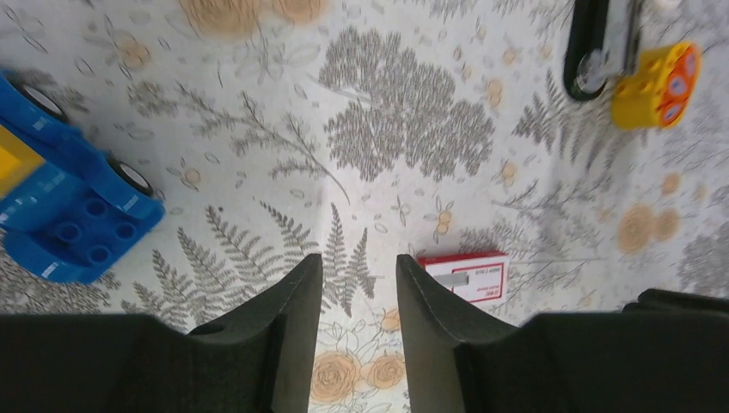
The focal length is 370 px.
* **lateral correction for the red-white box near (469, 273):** right by 7.4 cm
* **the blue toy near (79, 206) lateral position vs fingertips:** left by 13.1 cm
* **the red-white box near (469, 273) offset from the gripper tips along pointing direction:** 5.0 cm
